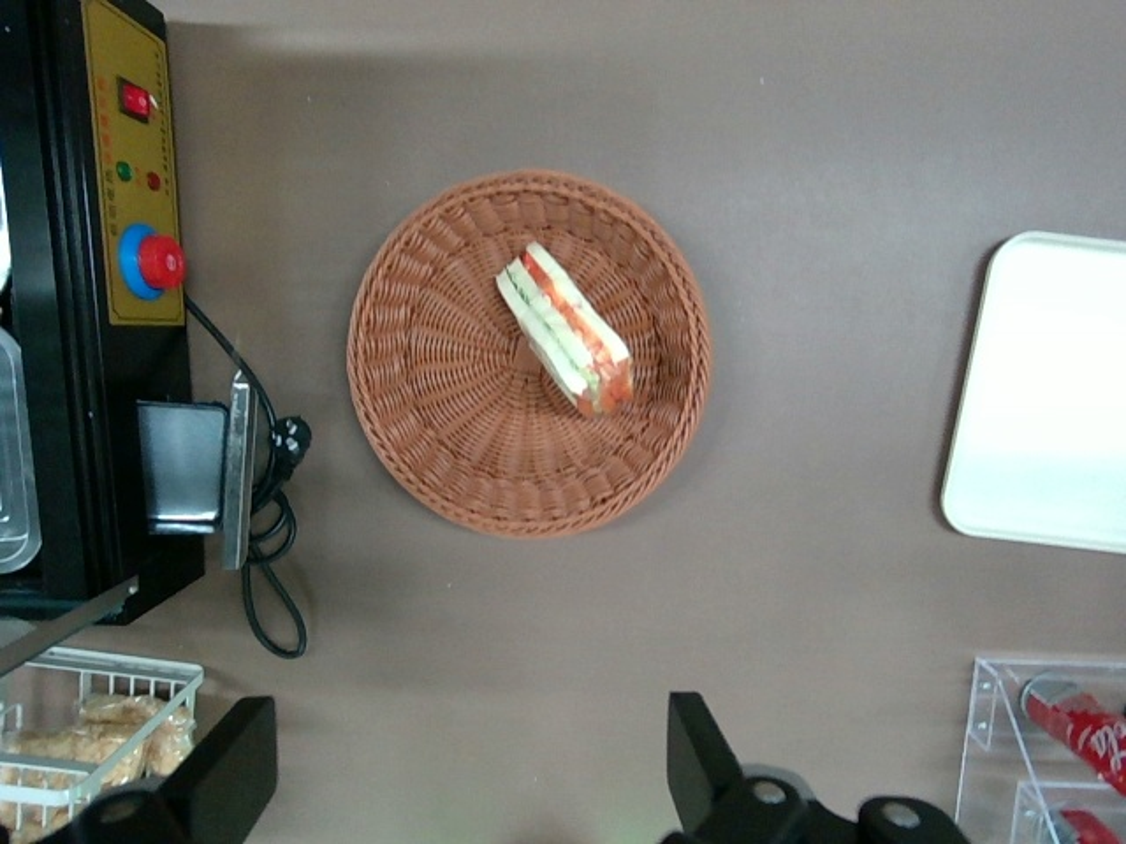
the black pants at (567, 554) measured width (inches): No black pants in view.
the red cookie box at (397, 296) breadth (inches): Not in frame.
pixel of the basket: (423, 440)
